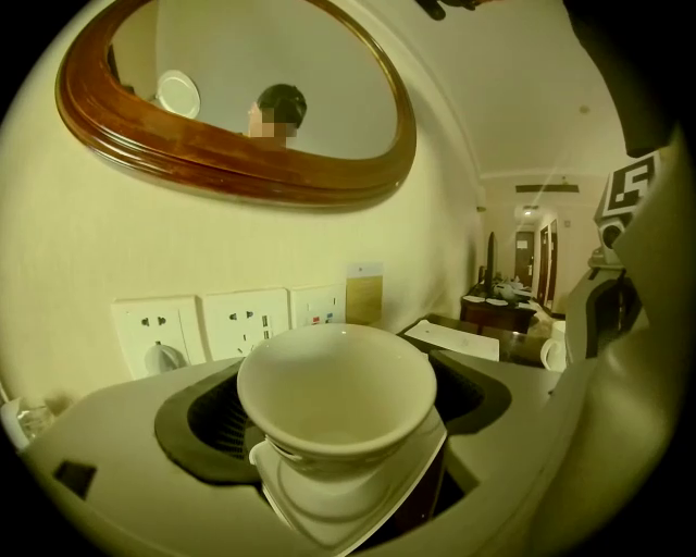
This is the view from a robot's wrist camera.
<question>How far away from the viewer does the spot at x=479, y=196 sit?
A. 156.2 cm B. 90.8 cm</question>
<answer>A</answer>
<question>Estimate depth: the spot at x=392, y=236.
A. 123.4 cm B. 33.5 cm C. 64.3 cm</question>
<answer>B</answer>
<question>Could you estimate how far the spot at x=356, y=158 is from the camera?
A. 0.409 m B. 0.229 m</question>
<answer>B</answer>
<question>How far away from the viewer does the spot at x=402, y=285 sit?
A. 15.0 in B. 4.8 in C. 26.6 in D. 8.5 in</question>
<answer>A</answer>
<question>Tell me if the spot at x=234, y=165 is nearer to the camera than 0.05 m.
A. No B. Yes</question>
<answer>A</answer>
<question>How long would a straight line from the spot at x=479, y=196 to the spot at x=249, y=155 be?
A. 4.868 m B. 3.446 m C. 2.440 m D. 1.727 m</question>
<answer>C</answer>
